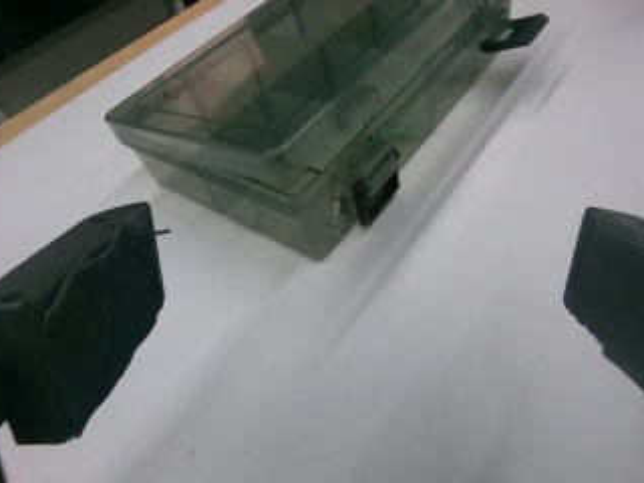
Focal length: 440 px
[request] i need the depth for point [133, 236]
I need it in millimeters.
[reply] 86 mm
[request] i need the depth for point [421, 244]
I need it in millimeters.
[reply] 182 mm
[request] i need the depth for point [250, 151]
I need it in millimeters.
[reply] 156 mm
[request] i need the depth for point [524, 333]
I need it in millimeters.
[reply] 147 mm
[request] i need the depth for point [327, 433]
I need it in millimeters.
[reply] 141 mm
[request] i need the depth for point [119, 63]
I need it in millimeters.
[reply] 450 mm
